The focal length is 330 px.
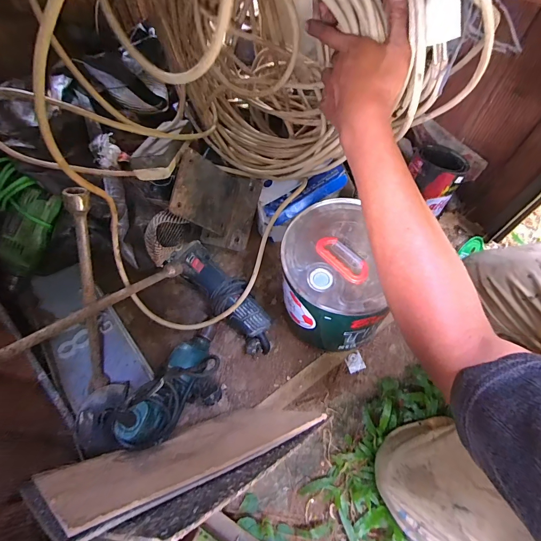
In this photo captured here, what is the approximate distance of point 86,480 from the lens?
0.337m

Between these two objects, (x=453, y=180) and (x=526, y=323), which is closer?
(x=526, y=323)

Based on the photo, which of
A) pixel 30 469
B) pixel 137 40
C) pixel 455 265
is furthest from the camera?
pixel 137 40

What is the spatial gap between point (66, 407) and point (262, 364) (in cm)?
31.5

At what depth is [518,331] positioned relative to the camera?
49.9 centimetres

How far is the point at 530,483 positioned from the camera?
0.164m

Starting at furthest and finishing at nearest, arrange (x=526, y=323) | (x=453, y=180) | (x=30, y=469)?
(x=453, y=180) > (x=526, y=323) > (x=30, y=469)

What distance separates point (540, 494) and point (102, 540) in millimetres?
287

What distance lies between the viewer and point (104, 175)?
56.7 centimetres

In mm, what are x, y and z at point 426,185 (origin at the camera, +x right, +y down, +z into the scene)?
(288, -156, 614)

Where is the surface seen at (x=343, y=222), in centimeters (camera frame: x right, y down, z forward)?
(10.9, -7.1, 49.7)

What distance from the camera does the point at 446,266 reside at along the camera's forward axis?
0.295 m

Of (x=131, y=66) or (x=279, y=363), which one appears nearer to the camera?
(x=279, y=363)

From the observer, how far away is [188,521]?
24.5 cm

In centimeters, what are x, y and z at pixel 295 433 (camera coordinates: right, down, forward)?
(3.0, 19.5, 39.8)

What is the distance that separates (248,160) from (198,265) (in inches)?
9.12

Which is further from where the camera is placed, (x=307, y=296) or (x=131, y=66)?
(x=131, y=66)

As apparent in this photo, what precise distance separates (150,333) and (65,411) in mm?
176

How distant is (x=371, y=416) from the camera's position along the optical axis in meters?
0.545

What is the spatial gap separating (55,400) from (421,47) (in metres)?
0.652

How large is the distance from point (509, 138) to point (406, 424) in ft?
1.666

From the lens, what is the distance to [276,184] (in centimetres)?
66.2

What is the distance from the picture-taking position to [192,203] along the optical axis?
0.583m
